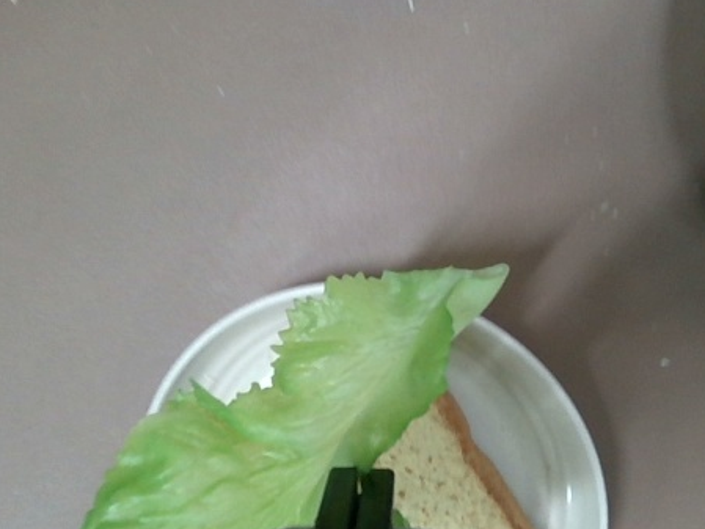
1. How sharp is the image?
Slightly soft and grainy.
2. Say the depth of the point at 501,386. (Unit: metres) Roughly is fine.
0.24 meters
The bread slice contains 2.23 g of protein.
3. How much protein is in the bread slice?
The bread slice contains 2.23 g of protein.
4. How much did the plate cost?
The photo doesn't show what the plate cost, so I can't tell.
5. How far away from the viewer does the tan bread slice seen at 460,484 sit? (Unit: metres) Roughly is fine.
0.24 meters
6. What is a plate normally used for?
A plate is normally used for holding and serving food.
